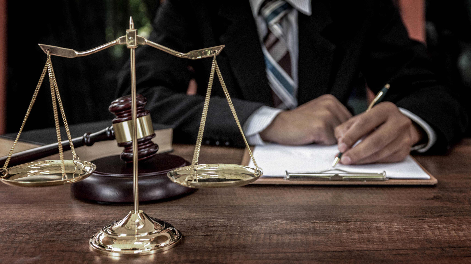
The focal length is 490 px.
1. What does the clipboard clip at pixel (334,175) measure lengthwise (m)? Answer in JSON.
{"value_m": 0.114}
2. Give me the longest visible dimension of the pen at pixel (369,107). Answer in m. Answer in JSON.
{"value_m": 0.151}
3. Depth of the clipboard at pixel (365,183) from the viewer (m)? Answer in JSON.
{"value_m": 0.540}
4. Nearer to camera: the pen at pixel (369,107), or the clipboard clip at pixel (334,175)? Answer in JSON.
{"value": "clipboard clip"}
